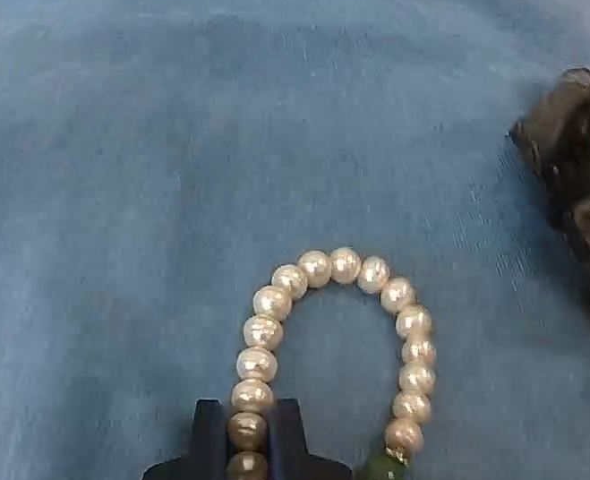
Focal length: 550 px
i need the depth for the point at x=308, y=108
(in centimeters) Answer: 18.6 cm
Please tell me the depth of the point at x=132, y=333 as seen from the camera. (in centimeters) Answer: 12.7 cm
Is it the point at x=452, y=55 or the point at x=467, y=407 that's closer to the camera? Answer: the point at x=467, y=407
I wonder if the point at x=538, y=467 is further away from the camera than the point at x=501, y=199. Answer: no
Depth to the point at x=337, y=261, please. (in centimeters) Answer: 14.8 cm
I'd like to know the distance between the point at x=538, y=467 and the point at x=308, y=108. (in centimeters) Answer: 13.5 cm
